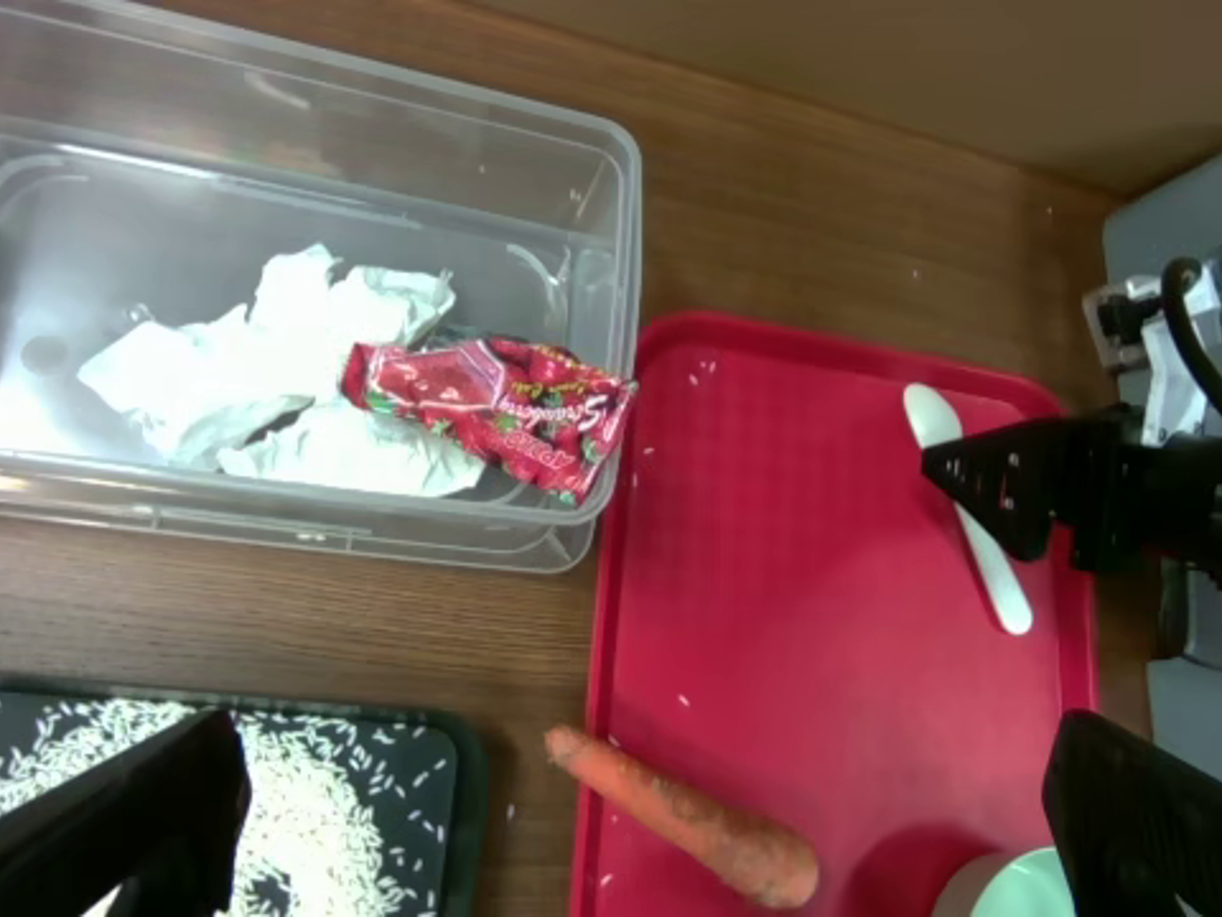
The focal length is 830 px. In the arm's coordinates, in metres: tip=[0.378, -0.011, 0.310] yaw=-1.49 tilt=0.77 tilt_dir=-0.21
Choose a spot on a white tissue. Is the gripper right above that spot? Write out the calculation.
White tissue: at (355, 449)
Where the gripper would land: (470, 704)
Offset right in the image ≈ -0.062 m
Offset up in the image ≈ 0.114 m
Image right, in the arm's axes = (cos(yaw), sin(yaw)) = (cos(-1.49), sin(-1.49)) = (0.081, -0.997)
Image up, in the arm's axes = (-sin(yaw), cos(yaw)) = (0.997, 0.081)
Move = offset right × image right + offset up × image up = -0.062 × (0.081, -0.997) + 0.114 × (0.997, 0.081) = (0.109, 0.071) m
New position = tip + move = (0.378, -0.011) + (0.109, 0.071) = (0.487, 0.060) m
Length of the move = √(0.109² + 0.071²) = 0.130 m
Lined up (within 0.02 m)? 0.130 ≥ 0.02, so no
